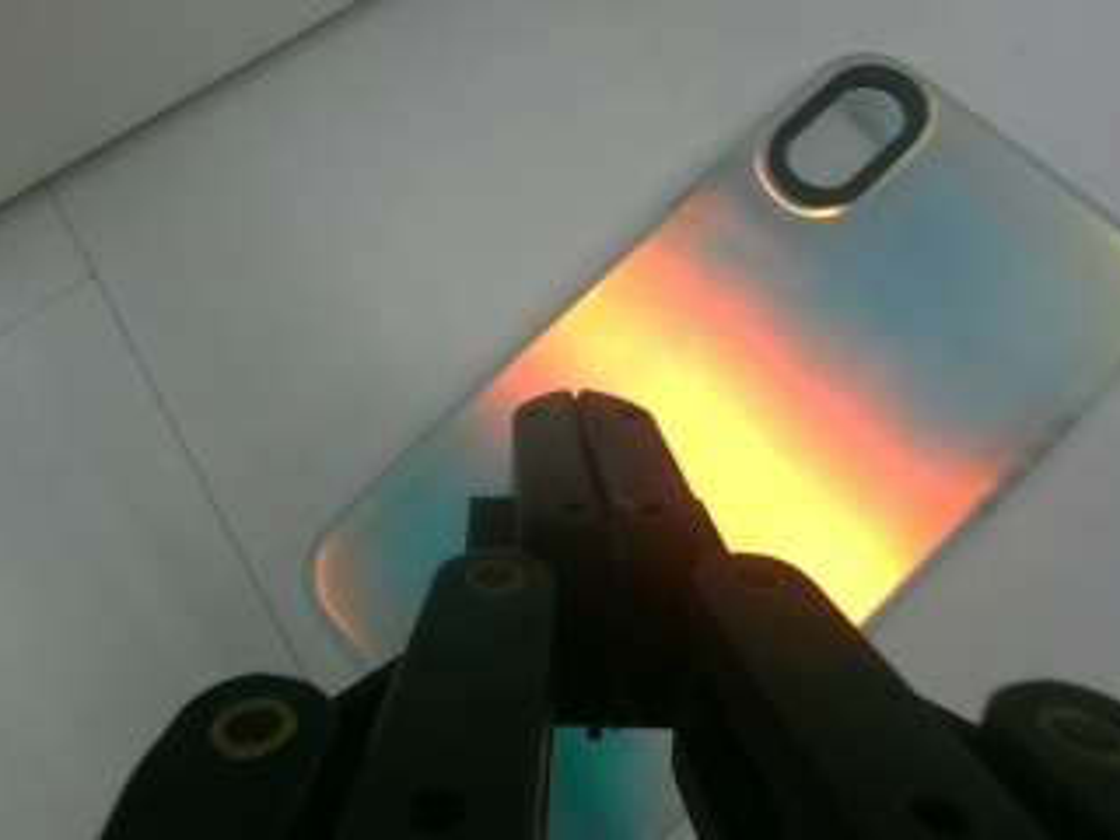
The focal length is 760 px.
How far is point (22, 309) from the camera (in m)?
0.15
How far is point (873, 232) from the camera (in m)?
0.14
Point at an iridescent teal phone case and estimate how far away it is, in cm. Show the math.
Pixel: (880, 306)
Edge pixels: (595, 286), (886, 599)
Apparent span = √((886 - 595)² + (599 - 286)²) = 427 px
Actual span ≈ 7.6 cm
Distance = focal length · actual span / apparent span = 760 · 7.6 / 427 = 13.5 cm
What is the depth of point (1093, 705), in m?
0.06
